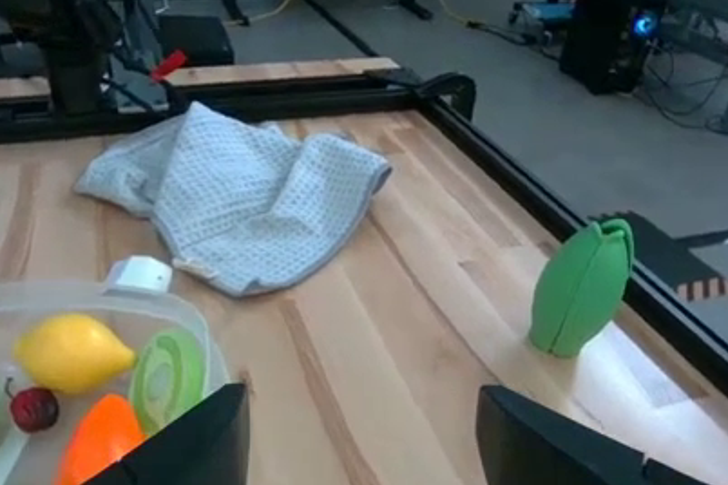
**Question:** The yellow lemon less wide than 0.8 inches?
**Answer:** no

